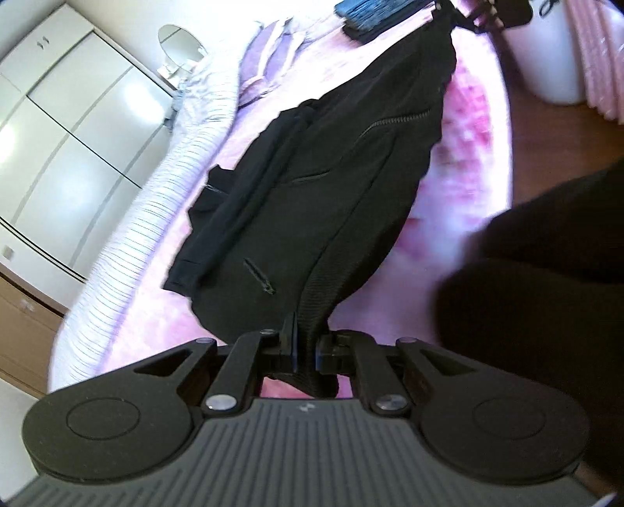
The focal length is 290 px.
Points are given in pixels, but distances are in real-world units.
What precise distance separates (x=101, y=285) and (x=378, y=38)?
106.8 centimetres

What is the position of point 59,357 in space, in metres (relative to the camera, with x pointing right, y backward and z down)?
(-0.857, -0.752, 0.345)

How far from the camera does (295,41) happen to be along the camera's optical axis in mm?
1091

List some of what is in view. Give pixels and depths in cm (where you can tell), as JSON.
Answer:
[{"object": "black jacket", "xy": [324, 187]}, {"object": "striped white quilt", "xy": [176, 187], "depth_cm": 89.6}, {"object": "pink floral bedspread", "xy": [464, 129]}]

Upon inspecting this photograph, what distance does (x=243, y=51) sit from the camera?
1.05m

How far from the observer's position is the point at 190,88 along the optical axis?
124.6 cm

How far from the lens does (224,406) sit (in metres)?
0.06

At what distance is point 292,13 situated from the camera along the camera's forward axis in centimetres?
105.3

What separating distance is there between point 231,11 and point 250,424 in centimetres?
211.1

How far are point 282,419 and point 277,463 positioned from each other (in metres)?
0.01

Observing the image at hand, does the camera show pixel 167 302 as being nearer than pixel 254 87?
Yes

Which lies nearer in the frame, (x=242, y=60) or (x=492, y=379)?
(x=492, y=379)

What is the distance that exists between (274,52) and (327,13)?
0.31 meters

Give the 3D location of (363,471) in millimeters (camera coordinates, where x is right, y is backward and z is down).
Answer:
(12, -44, 39)

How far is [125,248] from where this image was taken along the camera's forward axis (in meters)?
0.81

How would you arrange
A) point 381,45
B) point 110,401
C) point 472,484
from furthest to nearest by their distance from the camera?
1. point 381,45
2. point 110,401
3. point 472,484

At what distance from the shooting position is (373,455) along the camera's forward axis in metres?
0.05

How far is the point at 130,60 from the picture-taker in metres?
2.07
